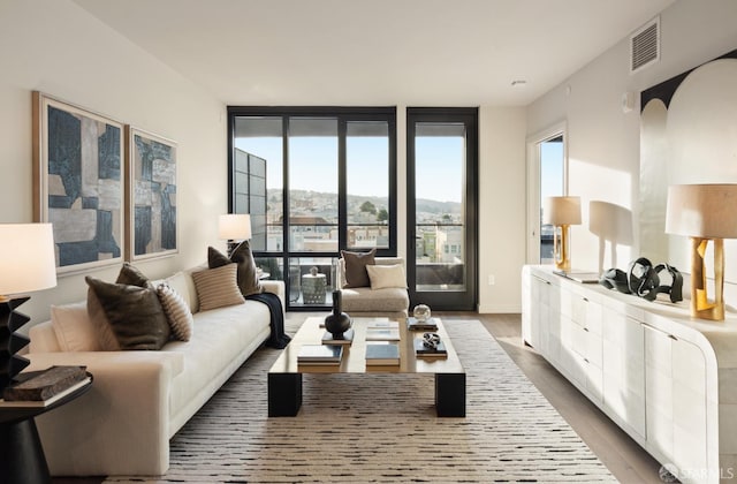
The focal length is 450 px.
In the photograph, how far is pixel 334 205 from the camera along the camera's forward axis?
20.1 ft

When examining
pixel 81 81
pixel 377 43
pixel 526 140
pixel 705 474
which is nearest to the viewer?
pixel 705 474

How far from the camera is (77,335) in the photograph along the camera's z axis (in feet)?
8.12

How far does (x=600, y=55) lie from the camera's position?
13.0ft

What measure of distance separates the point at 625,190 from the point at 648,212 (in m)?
0.43

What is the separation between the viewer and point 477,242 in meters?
6.03

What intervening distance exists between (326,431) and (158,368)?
3.49 feet

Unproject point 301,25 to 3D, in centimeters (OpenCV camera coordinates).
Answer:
(-51, -164, 341)

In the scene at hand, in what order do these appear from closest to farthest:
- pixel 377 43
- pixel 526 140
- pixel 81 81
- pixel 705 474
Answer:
1. pixel 705 474
2. pixel 81 81
3. pixel 377 43
4. pixel 526 140

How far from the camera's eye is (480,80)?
4785mm

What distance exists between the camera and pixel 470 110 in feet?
19.7

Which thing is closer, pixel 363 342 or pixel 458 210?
pixel 363 342

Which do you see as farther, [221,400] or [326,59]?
[326,59]

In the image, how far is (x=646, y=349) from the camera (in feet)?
7.80

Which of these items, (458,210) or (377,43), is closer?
(377,43)

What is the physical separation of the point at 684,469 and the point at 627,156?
2.35 metres

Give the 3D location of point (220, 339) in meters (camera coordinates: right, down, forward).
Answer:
(-1.05, 0.69, 3.17)

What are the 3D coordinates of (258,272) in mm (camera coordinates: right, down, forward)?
(-1166, 324, 4758)

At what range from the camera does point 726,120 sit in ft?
8.09

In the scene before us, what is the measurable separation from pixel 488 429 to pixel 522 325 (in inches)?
92.4

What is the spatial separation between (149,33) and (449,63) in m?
2.60

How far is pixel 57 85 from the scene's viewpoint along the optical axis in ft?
9.35

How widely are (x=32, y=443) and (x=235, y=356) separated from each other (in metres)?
1.59
